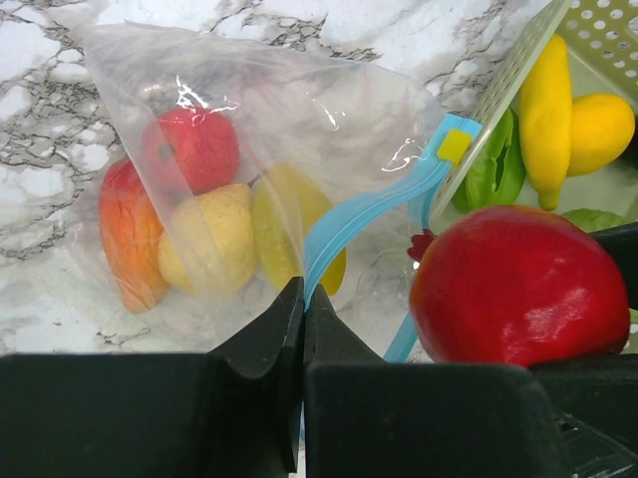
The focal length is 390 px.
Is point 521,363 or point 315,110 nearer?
point 521,363

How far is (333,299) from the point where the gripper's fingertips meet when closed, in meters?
0.204

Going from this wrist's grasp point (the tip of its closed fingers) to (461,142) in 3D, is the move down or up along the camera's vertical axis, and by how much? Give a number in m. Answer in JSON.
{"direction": "up", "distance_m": 0.058}

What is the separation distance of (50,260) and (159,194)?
12.1 centimetres

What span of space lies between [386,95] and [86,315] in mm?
317

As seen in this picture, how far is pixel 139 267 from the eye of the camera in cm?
28.0

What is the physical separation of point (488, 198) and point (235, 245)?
207 millimetres

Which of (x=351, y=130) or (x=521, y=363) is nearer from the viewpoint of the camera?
(x=521, y=363)

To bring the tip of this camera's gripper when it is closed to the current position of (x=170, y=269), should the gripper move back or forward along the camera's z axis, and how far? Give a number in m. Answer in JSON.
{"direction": "forward", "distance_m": 0.130}

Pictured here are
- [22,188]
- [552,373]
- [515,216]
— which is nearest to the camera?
[552,373]

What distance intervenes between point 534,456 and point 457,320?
0.353 ft

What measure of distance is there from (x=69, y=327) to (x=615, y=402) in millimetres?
360

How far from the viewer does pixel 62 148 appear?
311 mm

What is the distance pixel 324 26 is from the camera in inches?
13.24

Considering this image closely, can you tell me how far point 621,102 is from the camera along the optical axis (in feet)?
1.006

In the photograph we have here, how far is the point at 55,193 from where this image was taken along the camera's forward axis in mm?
312

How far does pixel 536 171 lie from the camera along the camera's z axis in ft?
1.014

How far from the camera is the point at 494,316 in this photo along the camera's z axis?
12.2cm

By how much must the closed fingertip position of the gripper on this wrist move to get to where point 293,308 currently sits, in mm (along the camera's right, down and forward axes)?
(-2, -1, -39)

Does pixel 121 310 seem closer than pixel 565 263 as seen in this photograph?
No

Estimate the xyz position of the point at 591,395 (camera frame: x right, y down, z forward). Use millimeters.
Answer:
(79, 45, 113)

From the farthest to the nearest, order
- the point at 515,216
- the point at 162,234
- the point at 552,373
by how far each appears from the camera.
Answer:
1. the point at 162,234
2. the point at 515,216
3. the point at 552,373

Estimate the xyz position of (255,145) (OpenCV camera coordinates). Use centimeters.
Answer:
(-5.5, -8.1, 32.5)

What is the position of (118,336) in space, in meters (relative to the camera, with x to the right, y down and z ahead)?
(-0.171, 0.078, 0.325)

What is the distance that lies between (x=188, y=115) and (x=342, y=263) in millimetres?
160

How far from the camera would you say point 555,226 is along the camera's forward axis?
129 millimetres

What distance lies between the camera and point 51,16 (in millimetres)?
305
